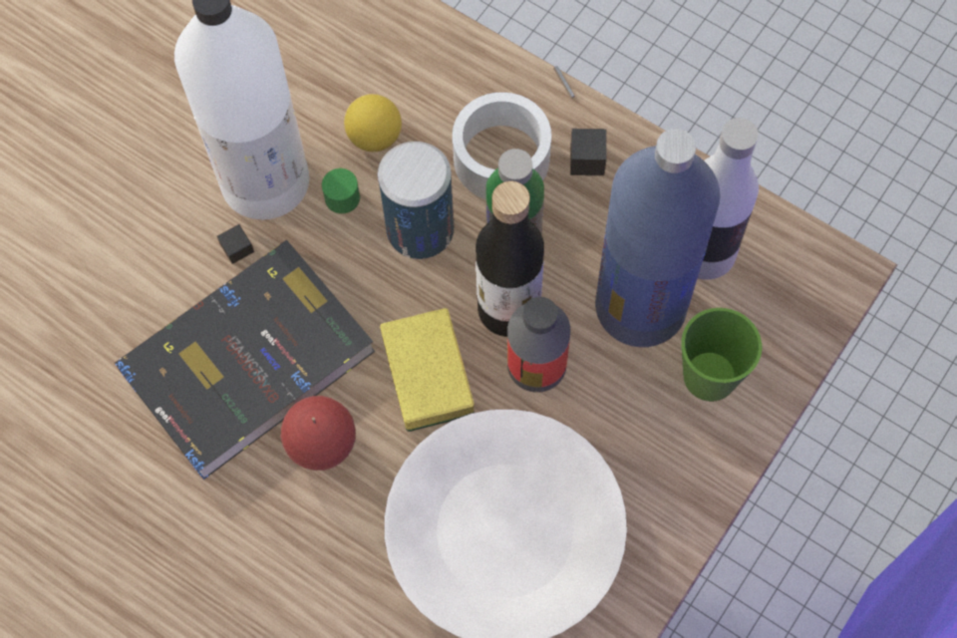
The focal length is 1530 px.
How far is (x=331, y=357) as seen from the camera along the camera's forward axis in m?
1.42

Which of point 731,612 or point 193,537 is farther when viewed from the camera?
point 731,612

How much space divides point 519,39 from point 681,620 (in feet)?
3.40

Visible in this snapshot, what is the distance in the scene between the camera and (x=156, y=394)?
4.605ft

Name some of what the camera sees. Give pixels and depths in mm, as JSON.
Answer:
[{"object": "ball", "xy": [373, 123], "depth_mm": 1479}, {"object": "plate", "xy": [504, 526], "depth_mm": 1375}]

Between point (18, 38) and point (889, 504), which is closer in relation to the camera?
point (18, 38)

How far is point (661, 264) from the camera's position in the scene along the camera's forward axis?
1.27 meters

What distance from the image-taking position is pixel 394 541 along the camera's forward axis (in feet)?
4.44

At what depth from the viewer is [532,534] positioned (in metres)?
1.37

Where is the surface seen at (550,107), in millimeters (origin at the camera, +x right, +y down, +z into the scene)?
(73, -213, 1544)

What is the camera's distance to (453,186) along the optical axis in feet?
4.96

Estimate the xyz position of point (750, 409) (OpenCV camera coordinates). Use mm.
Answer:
(251, 83, 1419)

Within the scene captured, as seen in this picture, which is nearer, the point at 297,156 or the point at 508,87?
the point at 297,156

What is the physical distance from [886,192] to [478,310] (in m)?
1.31

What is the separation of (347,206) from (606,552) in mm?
419

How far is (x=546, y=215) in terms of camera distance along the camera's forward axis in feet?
4.91

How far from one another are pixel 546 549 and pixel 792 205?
1.383ft

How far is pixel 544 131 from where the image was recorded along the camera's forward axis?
1.48 meters
